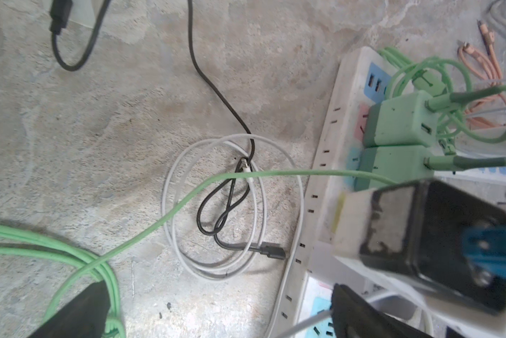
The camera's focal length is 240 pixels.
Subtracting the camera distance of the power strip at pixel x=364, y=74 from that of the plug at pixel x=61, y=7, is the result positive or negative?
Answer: Negative
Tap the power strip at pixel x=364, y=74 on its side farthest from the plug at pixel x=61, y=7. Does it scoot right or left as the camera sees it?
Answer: Left
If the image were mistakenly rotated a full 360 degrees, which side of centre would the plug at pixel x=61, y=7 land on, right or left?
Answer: Left
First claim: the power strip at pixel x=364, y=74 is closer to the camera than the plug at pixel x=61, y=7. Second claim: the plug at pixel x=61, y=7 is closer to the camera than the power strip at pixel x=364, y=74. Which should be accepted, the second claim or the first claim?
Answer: The second claim
